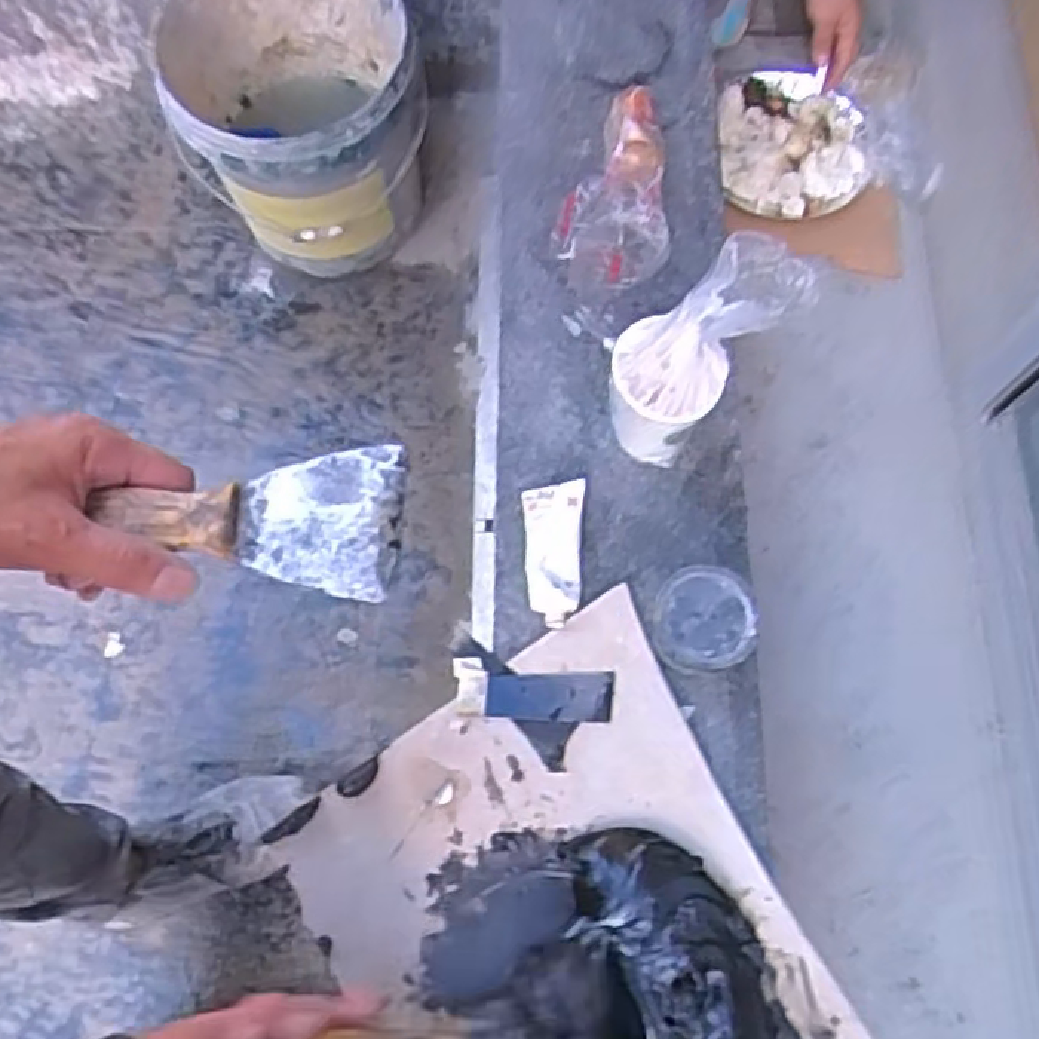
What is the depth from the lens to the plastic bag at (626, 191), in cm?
70.1
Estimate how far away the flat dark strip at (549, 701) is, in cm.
60.2
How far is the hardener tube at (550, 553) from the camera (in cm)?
62.9
